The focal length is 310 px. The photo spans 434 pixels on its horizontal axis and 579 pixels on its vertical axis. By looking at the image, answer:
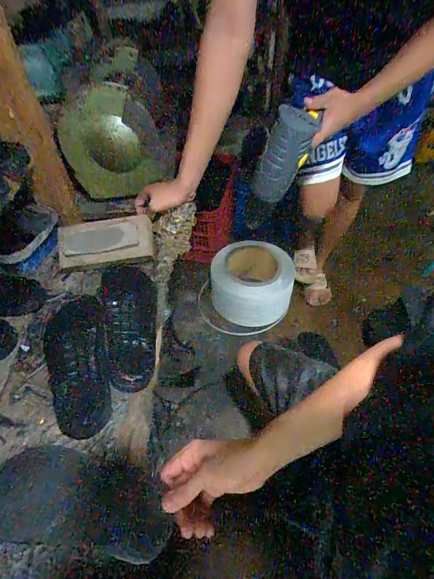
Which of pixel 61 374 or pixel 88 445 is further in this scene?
pixel 61 374

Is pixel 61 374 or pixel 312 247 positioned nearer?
pixel 61 374

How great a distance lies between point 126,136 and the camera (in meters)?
0.690

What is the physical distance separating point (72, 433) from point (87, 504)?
0.101 metres

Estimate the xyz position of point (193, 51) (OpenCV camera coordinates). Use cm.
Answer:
(-2.4, -25.3, 33.2)

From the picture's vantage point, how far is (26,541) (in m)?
0.366

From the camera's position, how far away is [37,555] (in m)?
0.352

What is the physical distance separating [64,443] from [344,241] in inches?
40.37

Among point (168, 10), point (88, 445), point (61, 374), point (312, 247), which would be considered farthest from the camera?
point (312, 247)

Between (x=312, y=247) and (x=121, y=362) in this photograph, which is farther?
(x=312, y=247)

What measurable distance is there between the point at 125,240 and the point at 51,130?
12.34 inches

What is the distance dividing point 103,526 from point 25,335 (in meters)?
0.338

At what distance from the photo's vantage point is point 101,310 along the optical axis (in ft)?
1.841

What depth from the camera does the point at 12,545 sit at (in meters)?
0.365

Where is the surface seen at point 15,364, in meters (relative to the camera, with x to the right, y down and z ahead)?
(-0.332, 0.124, 0.515)

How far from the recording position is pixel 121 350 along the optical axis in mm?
518

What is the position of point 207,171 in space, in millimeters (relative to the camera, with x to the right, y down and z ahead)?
(-20, -247, 654)

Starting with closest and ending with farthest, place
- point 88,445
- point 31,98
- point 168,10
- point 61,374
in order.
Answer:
point 168,10, point 88,445, point 61,374, point 31,98

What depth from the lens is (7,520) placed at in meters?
0.384

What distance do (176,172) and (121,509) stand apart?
1.955ft

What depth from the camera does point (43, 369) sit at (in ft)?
1.668

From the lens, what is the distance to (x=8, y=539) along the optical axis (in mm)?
369

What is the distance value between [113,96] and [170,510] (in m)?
0.725
